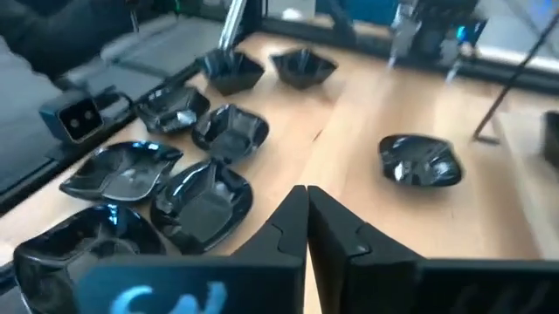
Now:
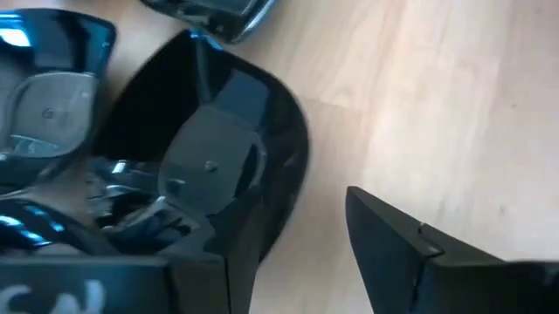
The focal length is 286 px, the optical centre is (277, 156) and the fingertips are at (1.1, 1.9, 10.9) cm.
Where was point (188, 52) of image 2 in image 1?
[209, 166]
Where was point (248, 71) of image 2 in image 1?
[234, 177]
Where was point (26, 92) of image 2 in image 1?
[126, 171]
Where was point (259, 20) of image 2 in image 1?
[244, 156]
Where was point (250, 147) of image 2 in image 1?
[225, 212]
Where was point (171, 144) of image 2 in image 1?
[186, 205]
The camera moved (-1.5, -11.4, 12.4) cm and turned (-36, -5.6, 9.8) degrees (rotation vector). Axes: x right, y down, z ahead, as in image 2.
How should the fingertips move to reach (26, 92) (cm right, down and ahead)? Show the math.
Match in image 1: (126, 171)
Lens distortion: small
Without the rotation = (126, 171) rotated by (36, 5.6, -9.8) degrees = (130, 5)
Parallax in x = 130 - 26 = 104 px
Pixels from centre = 130 - 277 = -147 px
Depth = (focal length × move right - pixels from centre × move ahead) / parallax = (286 × (-1.5) - (-147) × 12.4) / 104 = (-429 - (-1822.8)) / 104 = 1393.8 / 104 = 13.4 cm
Right of the camera = (x - centre x) × depth / focal length = (26 - 277) × 13.4 / 286 = -11.8 cm
Down from the camera = (y - centre y) × depth / focal length = (92 - 156) × 13.4 / 286 = -3.0 cm
Offset = (right, down, depth) - fingertips = (-11.8, -3.0, 13.4) - (1.1, 1.9, 10.9) = (-12.9, -4.9, 2.5) cm
Would the fingertips close on that exact spot? no
